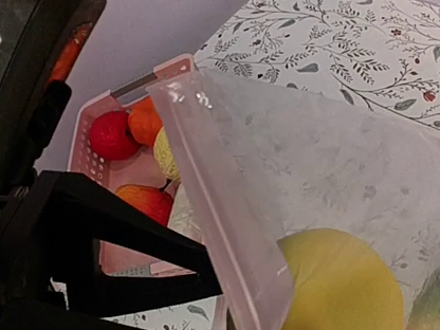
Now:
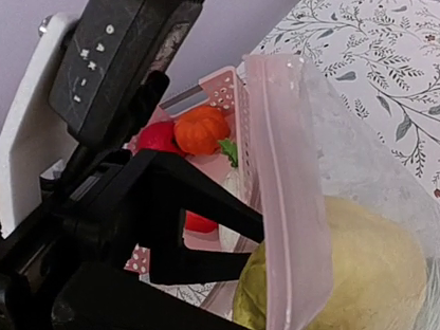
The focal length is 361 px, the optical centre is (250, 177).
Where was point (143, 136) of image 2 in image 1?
[94, 128]
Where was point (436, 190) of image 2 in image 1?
[402, 188]
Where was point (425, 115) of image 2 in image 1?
[391, 111]
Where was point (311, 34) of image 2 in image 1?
[271, 23]
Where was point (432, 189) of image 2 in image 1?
[398, 187]
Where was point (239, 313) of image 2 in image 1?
moved
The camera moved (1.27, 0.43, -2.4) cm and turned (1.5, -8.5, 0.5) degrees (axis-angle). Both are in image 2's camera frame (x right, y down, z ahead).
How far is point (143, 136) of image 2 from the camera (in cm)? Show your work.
Match in image 1: (94, 128)
Lens distortion: too large to triangulate
Estimated depth ≈ 56.0 cm
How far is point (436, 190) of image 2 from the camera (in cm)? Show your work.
Match in image 1: (402, 188)
Lens distortion: too large to triangulate
Estimated depth ≈ 36.3 cm
